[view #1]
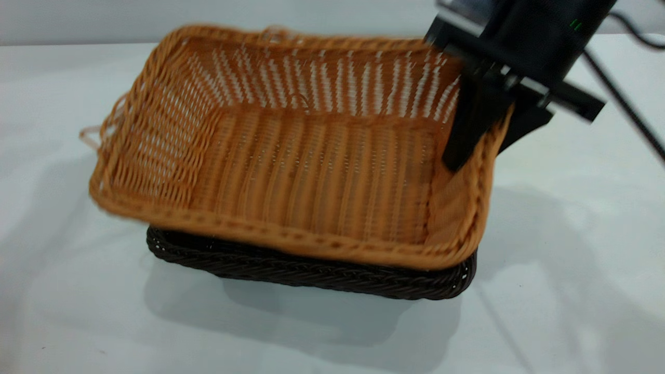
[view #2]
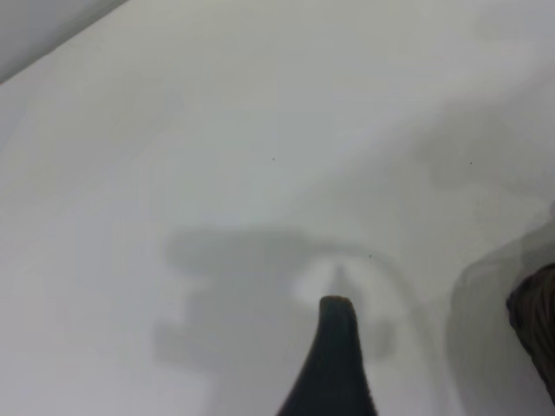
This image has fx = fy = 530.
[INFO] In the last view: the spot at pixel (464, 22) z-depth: 409 millimetres
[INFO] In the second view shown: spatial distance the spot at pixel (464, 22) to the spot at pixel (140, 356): 345 millimetres
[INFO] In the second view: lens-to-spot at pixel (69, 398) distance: 374 millimetres
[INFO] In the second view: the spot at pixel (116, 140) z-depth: 399 millimetres
